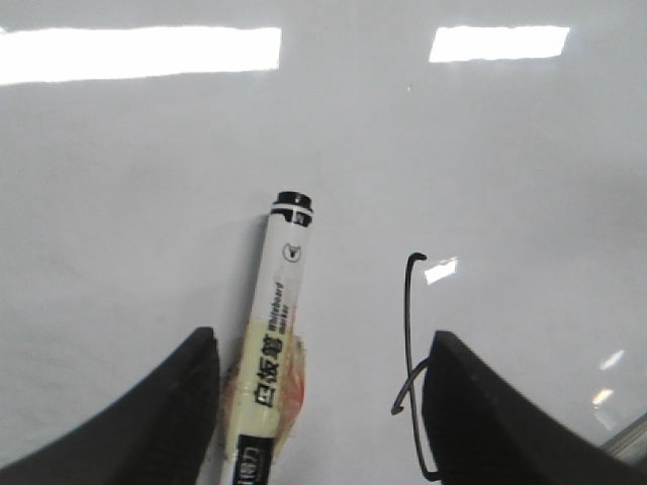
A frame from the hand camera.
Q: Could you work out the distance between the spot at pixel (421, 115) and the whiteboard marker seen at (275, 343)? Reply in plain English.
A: Somewhere around 4.8 in.
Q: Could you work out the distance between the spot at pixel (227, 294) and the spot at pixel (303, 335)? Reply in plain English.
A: Somewhere around 1.3 in.
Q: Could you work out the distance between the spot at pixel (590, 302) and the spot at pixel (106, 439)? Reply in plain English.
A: Somewhere around 10.6 in.
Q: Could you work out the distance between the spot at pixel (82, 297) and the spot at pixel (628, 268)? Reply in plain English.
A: Somewhere around 11.2 in.
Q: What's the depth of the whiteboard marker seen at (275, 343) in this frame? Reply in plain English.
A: Close to 6.4 in.
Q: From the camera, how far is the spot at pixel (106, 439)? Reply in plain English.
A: About 2.7 in.
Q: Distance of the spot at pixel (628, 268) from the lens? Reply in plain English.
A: It's about 11.4 in away.
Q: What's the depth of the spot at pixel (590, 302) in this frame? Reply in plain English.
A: The camera is 10.7 in from the spot at pixel (590, 302).
